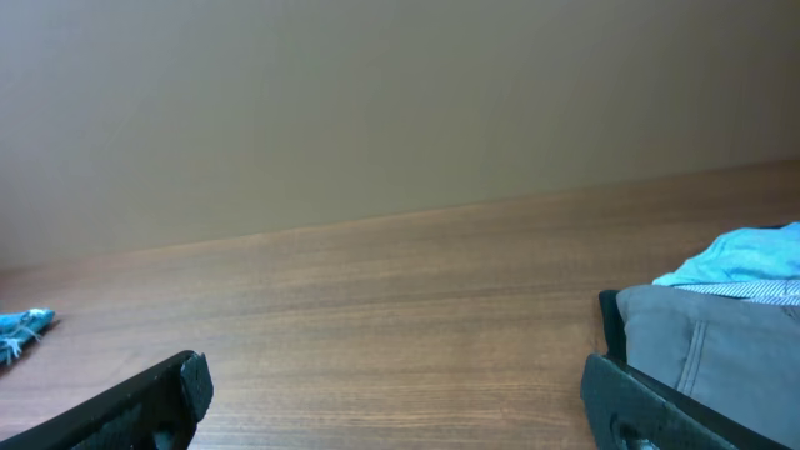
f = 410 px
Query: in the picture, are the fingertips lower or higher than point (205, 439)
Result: The fingertips are higher in the picture.
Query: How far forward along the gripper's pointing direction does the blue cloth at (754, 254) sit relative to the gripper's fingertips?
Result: 0.24 m more.
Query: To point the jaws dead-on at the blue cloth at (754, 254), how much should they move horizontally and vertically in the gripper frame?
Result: Shift 0.31 m right and 0.10 m down.
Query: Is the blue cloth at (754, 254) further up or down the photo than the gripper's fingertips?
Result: In the photo, the blue cloth at (754, 254) appears further up.
